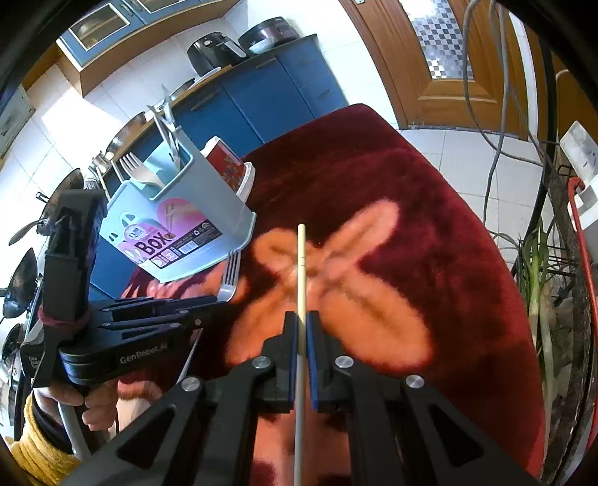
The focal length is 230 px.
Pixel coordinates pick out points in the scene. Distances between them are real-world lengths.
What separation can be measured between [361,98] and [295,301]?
60.38 inches

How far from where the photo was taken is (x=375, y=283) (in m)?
0.135

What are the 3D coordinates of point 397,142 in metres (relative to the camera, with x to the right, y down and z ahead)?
(0.113, -0.119, 0.231)

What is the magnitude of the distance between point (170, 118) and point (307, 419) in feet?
0.886

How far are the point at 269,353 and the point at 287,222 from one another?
6.29 inches

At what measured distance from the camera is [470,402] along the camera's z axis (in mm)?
63

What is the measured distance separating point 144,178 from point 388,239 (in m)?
0.251

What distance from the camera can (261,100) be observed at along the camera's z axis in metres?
0.877

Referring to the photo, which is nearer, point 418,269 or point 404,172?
point 418,269

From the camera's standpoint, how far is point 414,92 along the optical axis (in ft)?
3.306

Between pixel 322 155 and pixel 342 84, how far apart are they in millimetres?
1339

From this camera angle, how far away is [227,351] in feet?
0.506

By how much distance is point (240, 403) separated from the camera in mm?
54

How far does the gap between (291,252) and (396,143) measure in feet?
0.570

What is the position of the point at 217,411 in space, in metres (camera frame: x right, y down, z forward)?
(-0.024, 0.048, 0.050)

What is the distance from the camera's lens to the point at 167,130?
7.61 inches

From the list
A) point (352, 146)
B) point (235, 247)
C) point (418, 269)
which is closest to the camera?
point (418, 269)

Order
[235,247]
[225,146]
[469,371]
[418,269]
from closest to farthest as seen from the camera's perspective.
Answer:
[469,371] < [418,269] < [235,247] < [225,146]

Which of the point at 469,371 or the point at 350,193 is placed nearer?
the point at 469,371

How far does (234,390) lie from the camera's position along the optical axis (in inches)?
2.34

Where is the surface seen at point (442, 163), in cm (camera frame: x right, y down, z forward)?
(70.5, -40.8, 93.4)

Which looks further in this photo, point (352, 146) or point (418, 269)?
point (352, 146)

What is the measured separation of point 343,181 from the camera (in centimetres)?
23.0
